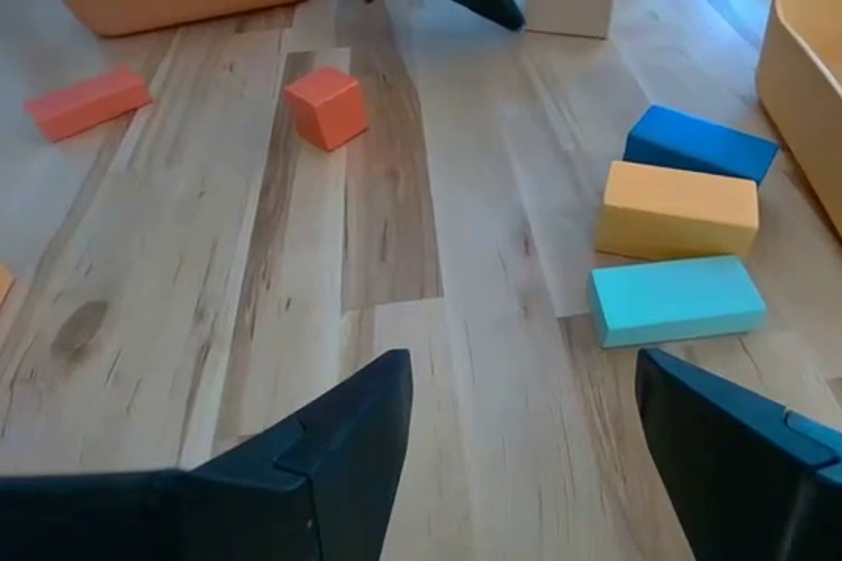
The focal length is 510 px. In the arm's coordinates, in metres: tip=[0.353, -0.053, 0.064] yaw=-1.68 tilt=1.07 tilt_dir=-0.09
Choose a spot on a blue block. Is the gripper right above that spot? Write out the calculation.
Blue block: pixel (702, 144)
Going straight down, the gripper lands at: (522, 487)
Offset right in the picture ≈ 0.087 m
Offset up in the picture ≈ 0.137 m
Picture right, in the arm's axes = (cos(yaw), sin(yaw)) = (cos(-1.68), sin(-1.68)) = (-0.109, -0.994)
Picture up, in the arm's axes = (-sin(yaw), cos(yaw)) = (0.994, -0.109)
Move = offset right * picture right + offset up * picture up = 0.087 * (-0.109, -0.994) + 0.137 * (0.994, -0.109) = (0.127, -0.101) m
New position = tip + move = (0.353, -0.053) + (0.127, -0.101) = (0.480, -0.154) m
Distance to move = sqrt(0.127^2 + (-0.101)^2) = 0.162 m
Lined up (within 0.02 m)? 0.162 >= 0.02, so no
